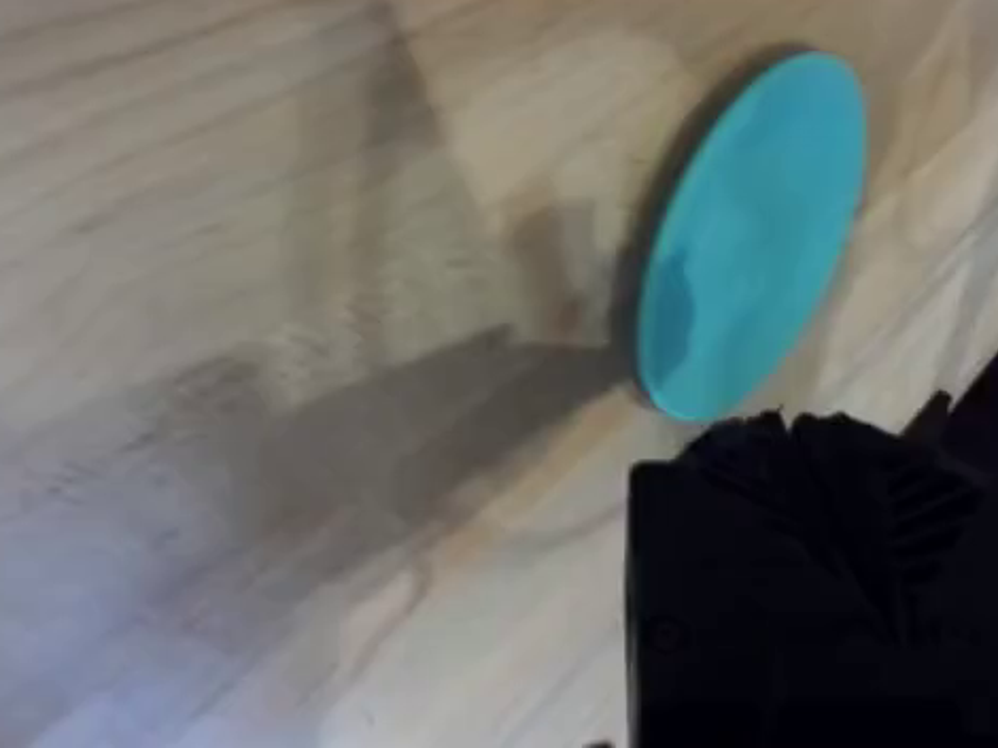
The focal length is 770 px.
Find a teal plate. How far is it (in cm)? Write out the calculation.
Position in the image: (754, 228)
Endpoints: (673, 416), (831, 56)
Apparent size = √((831 - 673)² + (416 - 56)²) = 393 px
Actual size ≈ 11.2 cm
Distance from the camera = focal length × actual size / apparent size = 770 × 11.2 / 393 = 21.9 cm
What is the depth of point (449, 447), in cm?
17.6
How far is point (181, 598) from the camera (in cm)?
13.8
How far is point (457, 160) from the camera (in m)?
0.142
